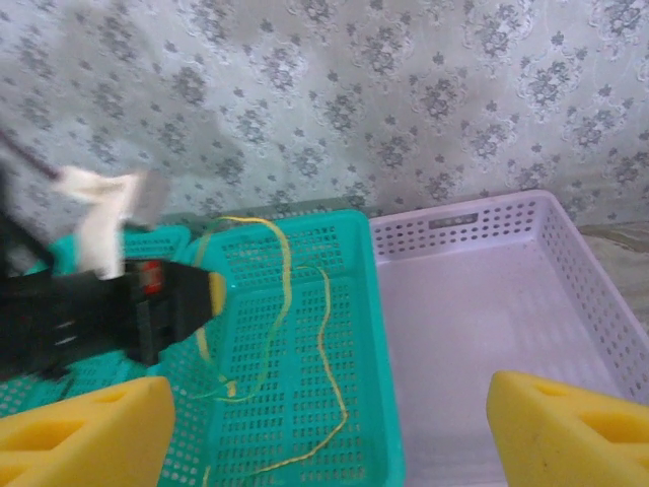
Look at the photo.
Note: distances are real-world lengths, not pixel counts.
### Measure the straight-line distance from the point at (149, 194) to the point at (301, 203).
roughly 34 cm

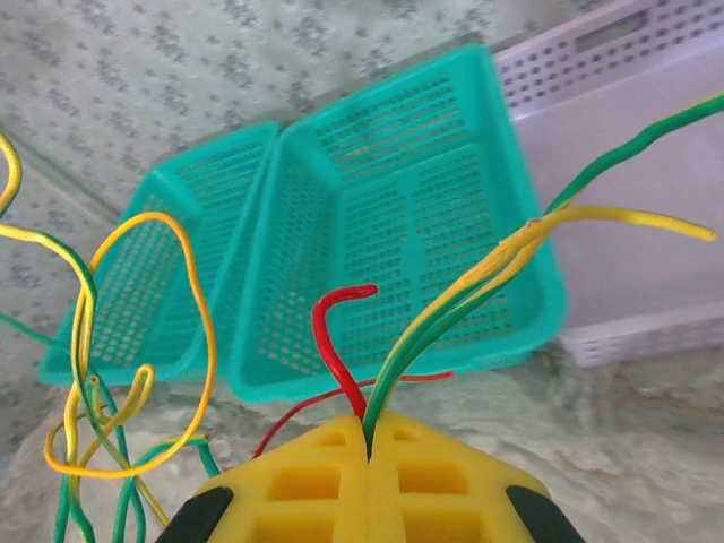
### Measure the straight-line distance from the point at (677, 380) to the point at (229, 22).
roughly 57 cm

